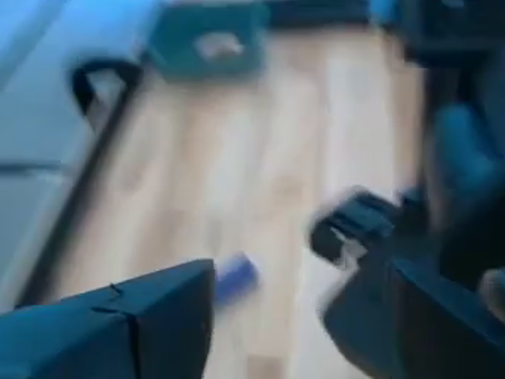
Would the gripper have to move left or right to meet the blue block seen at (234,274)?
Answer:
Left.
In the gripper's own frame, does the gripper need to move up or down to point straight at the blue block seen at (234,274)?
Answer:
Down.
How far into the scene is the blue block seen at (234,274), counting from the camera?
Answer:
0.410 m.
